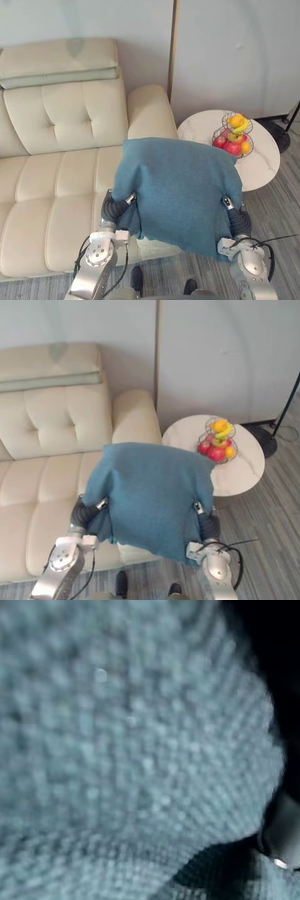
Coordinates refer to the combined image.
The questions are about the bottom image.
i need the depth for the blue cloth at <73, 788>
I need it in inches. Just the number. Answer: 2.2
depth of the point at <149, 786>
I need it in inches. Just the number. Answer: 2.4
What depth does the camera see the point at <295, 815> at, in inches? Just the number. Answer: 2.8
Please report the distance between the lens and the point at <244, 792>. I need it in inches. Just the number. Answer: 2.7
